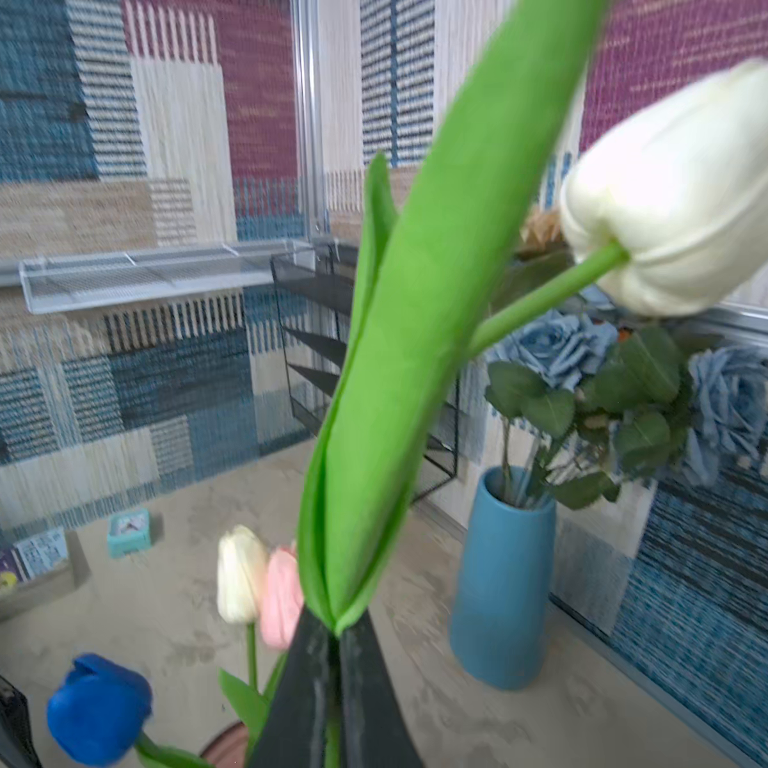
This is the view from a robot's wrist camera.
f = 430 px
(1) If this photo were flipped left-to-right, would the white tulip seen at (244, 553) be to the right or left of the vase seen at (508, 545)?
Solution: right
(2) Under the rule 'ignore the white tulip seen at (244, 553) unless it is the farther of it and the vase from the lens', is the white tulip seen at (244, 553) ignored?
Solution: yes
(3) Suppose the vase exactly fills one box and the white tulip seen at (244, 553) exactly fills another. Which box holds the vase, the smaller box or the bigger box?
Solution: the bigger box
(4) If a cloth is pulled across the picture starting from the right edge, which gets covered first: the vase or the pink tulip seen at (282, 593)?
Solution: the vase
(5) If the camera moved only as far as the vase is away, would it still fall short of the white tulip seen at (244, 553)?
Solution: no
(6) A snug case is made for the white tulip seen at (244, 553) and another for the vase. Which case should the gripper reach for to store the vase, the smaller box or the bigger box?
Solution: the bigger box
